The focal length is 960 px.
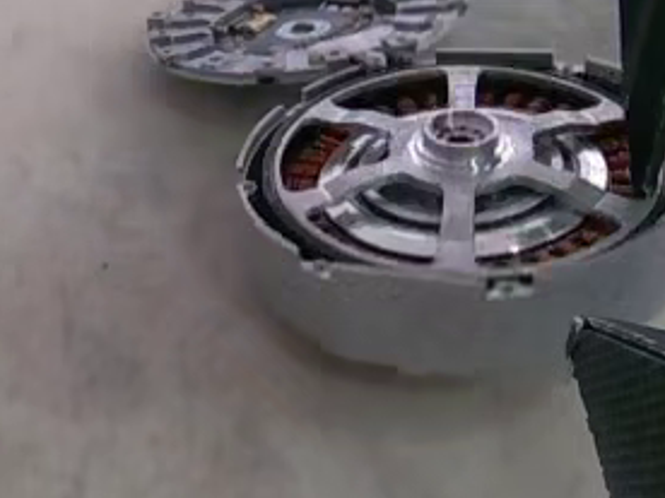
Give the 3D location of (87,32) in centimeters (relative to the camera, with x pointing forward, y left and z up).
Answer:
(27.9, 7.3, 6.6)

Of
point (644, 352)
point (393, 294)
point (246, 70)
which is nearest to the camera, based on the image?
point (644, 352)

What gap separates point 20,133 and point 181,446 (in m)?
0.109

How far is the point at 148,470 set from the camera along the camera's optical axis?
0.557ft

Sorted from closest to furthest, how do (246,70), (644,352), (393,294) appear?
(644,352), (393,294), (246,70)

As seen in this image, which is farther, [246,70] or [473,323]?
[246,70]

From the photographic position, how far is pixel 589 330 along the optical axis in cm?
10.6

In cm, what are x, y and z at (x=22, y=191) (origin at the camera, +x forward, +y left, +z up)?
(22.5, 7.5, 1.5)

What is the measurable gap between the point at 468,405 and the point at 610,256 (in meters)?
0.038

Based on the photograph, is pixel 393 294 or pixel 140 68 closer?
pixel 393 294

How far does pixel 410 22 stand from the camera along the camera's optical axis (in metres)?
0.262

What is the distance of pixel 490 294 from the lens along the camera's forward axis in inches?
6.97

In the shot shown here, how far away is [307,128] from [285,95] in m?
0.034

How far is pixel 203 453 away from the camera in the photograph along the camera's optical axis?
0.569 feet

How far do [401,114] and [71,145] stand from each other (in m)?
0.083

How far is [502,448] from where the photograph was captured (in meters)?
0.179

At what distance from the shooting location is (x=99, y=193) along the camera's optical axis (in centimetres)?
22.5

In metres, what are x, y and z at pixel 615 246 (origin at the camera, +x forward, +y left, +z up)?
(0.188, -0.052, 0.001)

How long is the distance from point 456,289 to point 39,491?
0.083m

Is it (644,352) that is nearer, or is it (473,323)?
(644,352)

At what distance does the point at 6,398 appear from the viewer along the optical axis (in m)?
0.179

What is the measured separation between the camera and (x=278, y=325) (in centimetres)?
19.8

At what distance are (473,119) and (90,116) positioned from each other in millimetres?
99
